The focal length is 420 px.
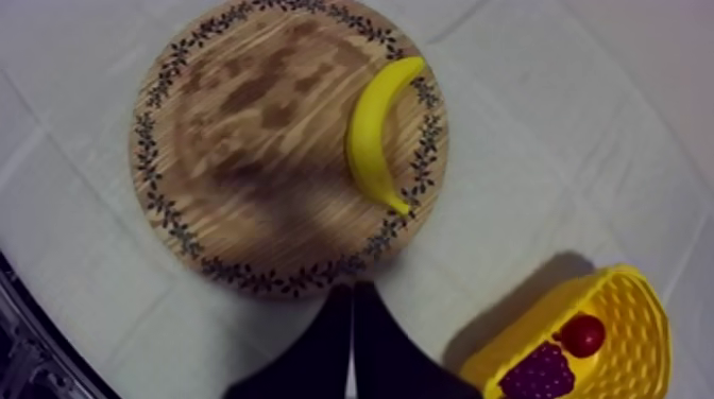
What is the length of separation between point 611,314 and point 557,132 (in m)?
0.213

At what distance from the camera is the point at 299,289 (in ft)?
1.149

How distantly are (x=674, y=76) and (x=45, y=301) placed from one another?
2.777 feet

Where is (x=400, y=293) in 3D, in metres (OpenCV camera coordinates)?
(0.029, 0.085, 0.376)

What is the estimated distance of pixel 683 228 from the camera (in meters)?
0.443

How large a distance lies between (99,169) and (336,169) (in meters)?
0.237

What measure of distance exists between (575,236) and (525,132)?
0.127m

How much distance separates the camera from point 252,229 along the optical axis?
1.169ft

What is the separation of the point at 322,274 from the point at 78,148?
27.9 centimetres

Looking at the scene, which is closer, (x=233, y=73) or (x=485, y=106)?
(x=233, y=73)

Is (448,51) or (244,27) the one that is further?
(448,51)

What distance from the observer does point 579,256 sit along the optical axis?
0.411 m

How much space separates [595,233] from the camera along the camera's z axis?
1.367 ft

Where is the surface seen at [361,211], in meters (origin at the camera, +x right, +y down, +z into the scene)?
(-0.006, 0.009, 0.370)

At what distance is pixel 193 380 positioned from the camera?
13.26 inches

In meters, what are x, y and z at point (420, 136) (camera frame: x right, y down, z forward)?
(0.048, -0.061, 0.383)

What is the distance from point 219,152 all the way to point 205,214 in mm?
59

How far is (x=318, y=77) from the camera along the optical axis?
38.3 cm

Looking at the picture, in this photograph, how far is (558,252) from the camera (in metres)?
0.407

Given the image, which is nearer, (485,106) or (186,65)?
(186,65)

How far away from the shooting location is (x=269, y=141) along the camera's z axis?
14.53 inches
